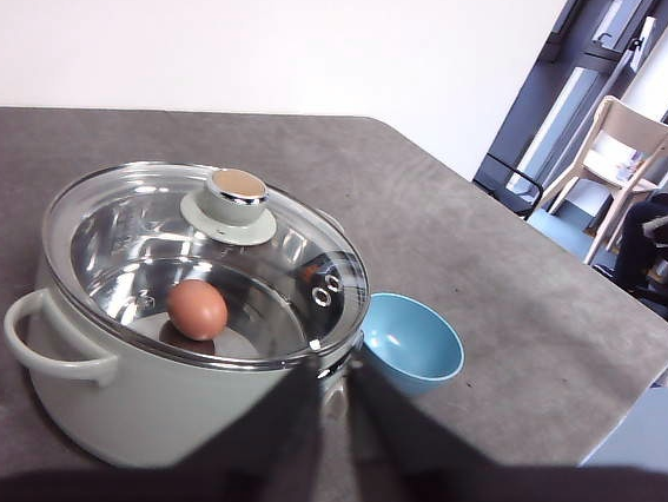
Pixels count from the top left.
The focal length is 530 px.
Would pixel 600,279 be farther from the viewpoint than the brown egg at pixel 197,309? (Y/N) Y.
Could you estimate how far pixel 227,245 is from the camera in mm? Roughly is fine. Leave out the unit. 375
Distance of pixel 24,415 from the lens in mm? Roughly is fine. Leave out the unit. 396
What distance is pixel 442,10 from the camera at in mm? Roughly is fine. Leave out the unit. 1208
